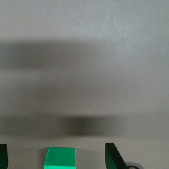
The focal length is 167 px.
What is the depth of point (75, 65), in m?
0.181
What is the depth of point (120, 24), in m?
0.169
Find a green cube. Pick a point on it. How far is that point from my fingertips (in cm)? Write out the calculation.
Where the fingertips would meet: at (56, 146), depth ≈ 16.4 cm
Green cube: at (61, 162), depth ≈ 18.5 cm
Ahead = object depth − fingertip depth = 18.5 − 16.4 = 2.1 cm
Right of the fingertips ≈ 0.4 cm
Down from the fingertips ≈ 2.6 cm
Total distance = √(ahead² + right² + down²) = √(2.1² + 0.4² + 2.6²) = 3.4 cm
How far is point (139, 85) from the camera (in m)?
0.184
